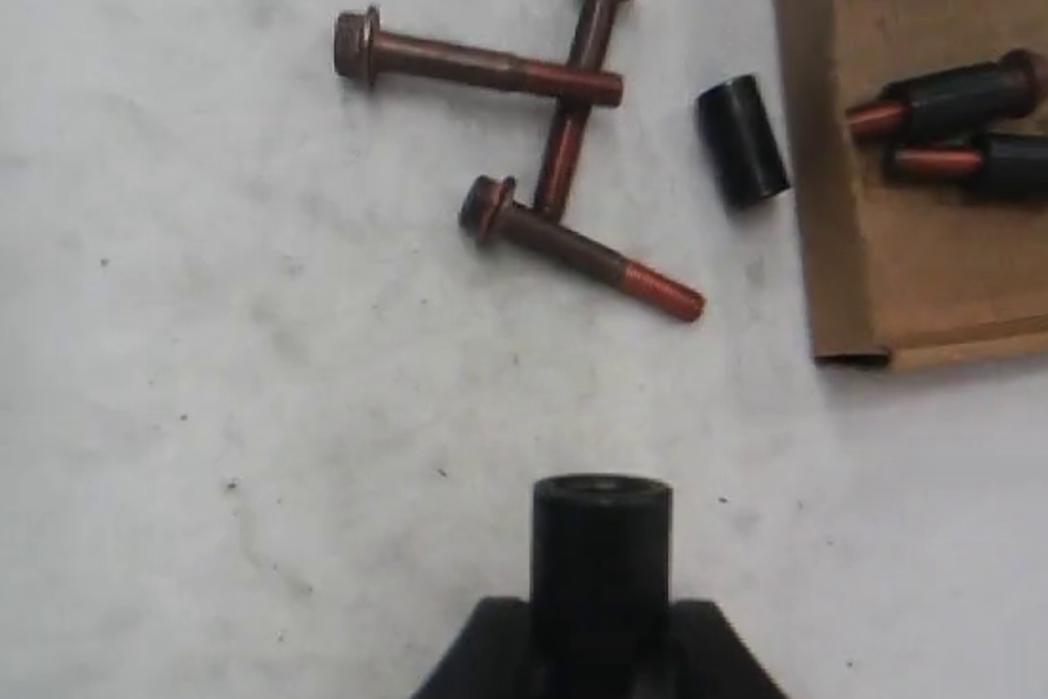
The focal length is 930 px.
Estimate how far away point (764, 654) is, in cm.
28.5
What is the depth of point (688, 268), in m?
0.27
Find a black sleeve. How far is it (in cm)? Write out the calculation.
Pixel: (598, 546)
Edge pixels: (531, 622), (668, 625)
Apparent span = sqrt((668 - 531)^2 + (625 - 622)^2) = 137 px
Actual span ≈ 1.6 cm
Depth = focal length * actual span / apparent span = 930 * 1.6 / 137 = 10.9 cm
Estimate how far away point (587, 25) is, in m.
0.25
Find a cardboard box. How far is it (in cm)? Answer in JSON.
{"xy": [982, 261], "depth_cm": 29.7}
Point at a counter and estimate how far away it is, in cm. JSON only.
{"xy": [243, 472], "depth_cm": 24.4}
